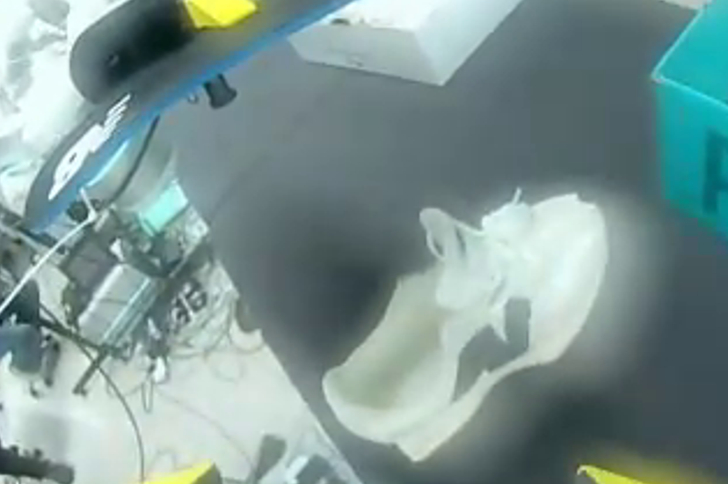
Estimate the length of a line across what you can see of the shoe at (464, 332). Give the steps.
True span ~ 25.1 cm
Endpoints: (397, 445), (545, 199)
Span in pixels = sqrt((545 - 397)**2 + (445 - 199)**2) = 287 px
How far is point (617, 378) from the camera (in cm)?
38.0
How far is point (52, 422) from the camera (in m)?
2.272
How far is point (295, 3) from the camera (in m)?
0.199
